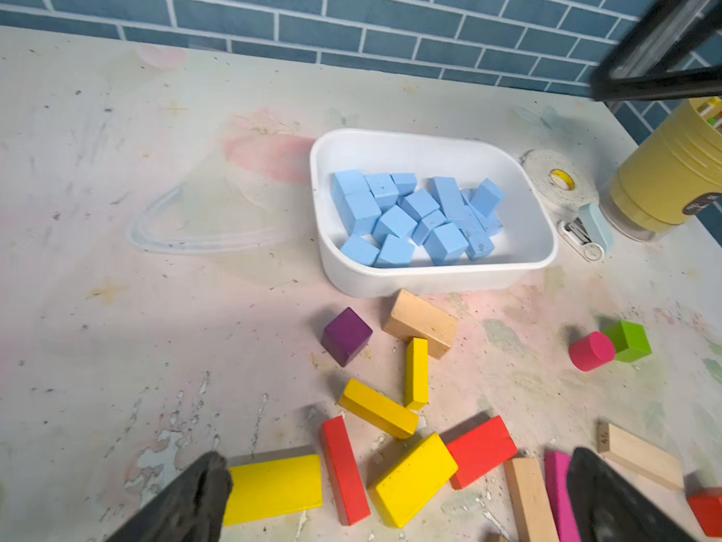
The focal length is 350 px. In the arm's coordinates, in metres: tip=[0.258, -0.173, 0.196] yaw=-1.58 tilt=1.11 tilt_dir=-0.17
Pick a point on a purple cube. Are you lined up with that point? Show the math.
Purple cube: at (347, 335)
Where the gripper would land if it went straight down: (316, 493)
Gap right in the image: about 0.010 m
Gap up in the image: about 0.098 m
Image right, in the arm's axes = (cos(yaw), sin(yaw)) = (cos(-1.58), sin(-1.58)) = (-0.009, -1.000)
Image up, in the arm's axes = (-sin(yaw), cos(yaw)) = (1.000, -0.009)
Move = gap right * image right + gap up * image up = 0.010 * (-0.009, -1.000) + 0.098 * (1.000, -0.009) = (0.098, -0.011) m
New position = tip + move = (0.258, -0.173) + (0.098, -0.011) = (0.356, -0.184) m
Length of the move = sqrt(0.098^2 + (-0.011)^2) = 0.099 m
Lined up (within 0.02 m)? 0.099 >= 0.02, so no
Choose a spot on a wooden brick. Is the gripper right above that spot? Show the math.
Wooden brick: at (421, 323)
Where the gripper would land if it went straight down: (316, 493)
Gap right in the image: about 0.074 m
Gap up in the image: about 0.116 m
Image right, in the arm's axes = (cos(yaw), sin(yaw)) = (cos(-1.58), sin(-1.58)) = (-0.009, -1.000)
Image up, in the arm's axes = (-sin(yaw), cos(yaw)) = (1.000, -0.009)
Move = gap right * image right + gap up * image up = 0.074 * (-0.009, -1.000) + 0.116 * (1.000, -0.009) = (0.115, -0.075) m
New position = tip + move = (0.258, -0.173) + (0.115, -0.075) = (0.373, -0.248) m
Length of the move = sqrt(0.115^2 + (-0.075)^2) = 0.137 m
Lined up (within 0.02 m)? 0.137 >= 0.02, so no
